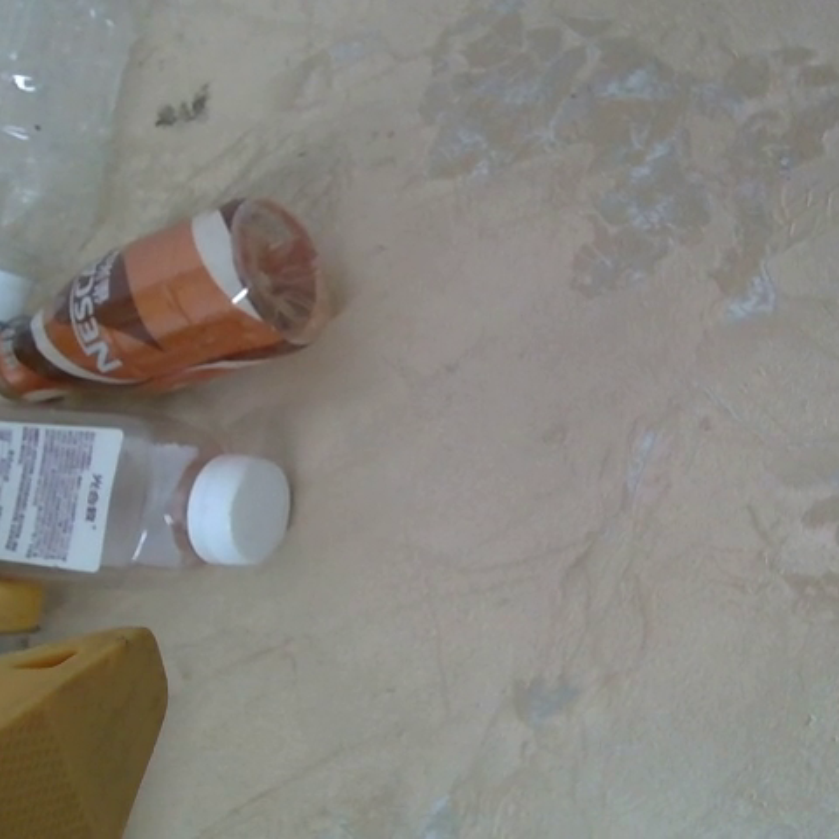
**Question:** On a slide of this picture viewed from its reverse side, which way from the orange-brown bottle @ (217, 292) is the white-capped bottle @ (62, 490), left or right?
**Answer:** Right

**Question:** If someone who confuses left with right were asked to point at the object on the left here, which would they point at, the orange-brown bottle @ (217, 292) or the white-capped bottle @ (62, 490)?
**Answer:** The orange-brown bottle

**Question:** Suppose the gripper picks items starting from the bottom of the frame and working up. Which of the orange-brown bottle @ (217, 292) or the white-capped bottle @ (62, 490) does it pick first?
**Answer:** The white-capped bottle

